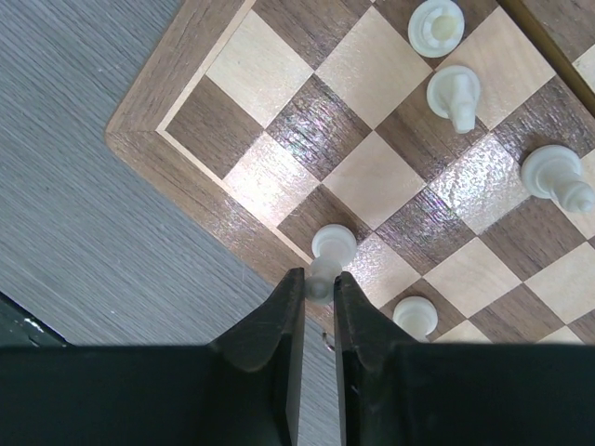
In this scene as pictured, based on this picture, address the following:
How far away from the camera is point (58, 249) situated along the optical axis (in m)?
0.244

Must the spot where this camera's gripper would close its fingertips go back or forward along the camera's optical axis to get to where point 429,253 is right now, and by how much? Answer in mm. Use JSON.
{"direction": "forward", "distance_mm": 19}

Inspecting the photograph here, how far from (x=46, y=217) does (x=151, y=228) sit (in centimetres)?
6.3

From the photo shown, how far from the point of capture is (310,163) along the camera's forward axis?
16.3cm

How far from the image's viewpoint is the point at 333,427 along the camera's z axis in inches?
10.28

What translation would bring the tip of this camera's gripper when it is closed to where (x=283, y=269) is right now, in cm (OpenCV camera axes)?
(-1.4, 0.2, 3.9)

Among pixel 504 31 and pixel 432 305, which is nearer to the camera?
pixel 504 31

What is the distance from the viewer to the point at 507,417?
0.094 feet

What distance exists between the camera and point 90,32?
0.187 metres

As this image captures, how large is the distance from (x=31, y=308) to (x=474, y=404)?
0.304 metres

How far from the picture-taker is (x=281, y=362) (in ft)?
0.229

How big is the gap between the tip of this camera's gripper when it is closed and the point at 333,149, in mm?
50

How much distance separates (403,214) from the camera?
0.536 feet

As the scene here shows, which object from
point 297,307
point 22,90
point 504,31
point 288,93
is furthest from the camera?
point 22,90

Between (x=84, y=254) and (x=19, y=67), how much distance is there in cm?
10.1

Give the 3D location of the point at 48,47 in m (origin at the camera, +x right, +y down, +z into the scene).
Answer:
(-0.115, -0.081, 0.194)

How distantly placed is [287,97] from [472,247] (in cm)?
9.7

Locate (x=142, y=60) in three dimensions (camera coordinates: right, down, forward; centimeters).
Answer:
(-7.0, -7.3, 18.7)

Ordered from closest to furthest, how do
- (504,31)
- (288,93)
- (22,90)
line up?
(504,31)
(288,93)
(22,90)

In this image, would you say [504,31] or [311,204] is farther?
[311,204]

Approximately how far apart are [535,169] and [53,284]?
0.269 meters

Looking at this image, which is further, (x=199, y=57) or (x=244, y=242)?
(x=244, y=242)

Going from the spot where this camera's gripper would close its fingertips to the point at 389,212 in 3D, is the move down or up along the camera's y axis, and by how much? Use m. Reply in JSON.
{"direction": "up", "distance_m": 0.024}

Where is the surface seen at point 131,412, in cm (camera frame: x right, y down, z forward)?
(-1.3, 1.4, 3.1)

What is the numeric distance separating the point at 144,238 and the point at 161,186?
58 mm

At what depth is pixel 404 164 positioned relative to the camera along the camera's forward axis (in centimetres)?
15.5

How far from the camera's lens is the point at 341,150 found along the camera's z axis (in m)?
0.158
